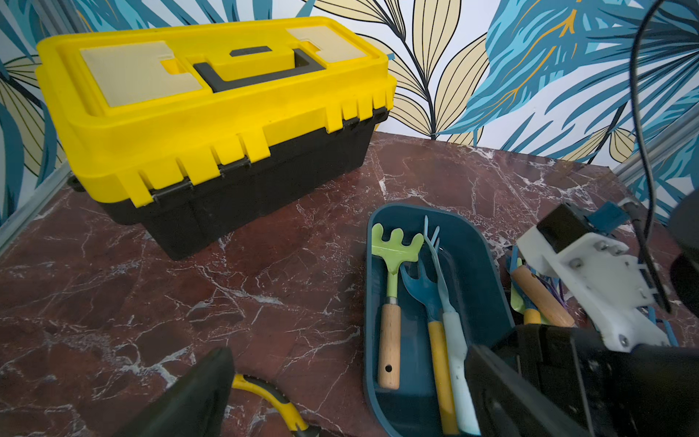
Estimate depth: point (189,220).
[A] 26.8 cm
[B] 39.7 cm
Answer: A
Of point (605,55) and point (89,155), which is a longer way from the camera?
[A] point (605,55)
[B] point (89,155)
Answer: A
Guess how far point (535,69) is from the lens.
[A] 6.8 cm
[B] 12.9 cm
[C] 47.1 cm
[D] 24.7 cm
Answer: C
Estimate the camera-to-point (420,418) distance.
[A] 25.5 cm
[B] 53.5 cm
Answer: A
